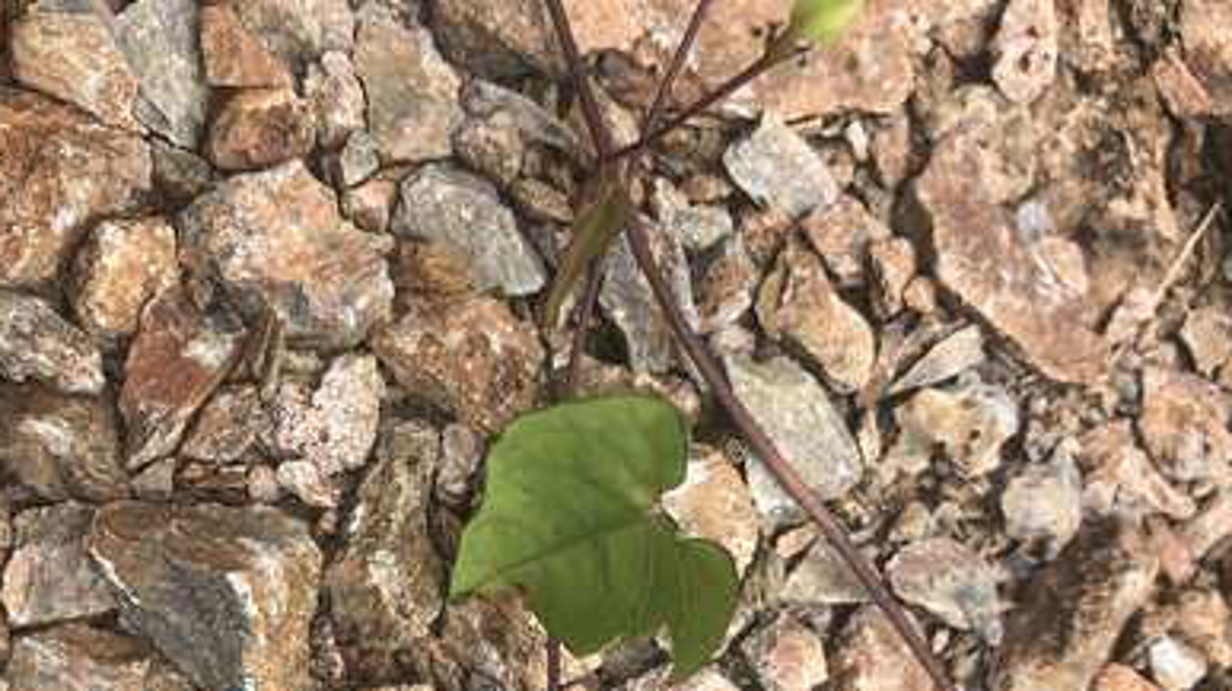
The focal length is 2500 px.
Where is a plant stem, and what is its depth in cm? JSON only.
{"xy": [701, 106], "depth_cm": 48.0}
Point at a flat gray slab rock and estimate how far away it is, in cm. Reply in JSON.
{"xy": [218, 597], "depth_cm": 46.9}
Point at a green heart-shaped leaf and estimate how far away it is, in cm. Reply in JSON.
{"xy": [596, 530], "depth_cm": 46.0}
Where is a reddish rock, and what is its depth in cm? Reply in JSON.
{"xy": [1007, 265], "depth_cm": 52.0}
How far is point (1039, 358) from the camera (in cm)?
52.1
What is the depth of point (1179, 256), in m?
0.532
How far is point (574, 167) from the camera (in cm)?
50.5
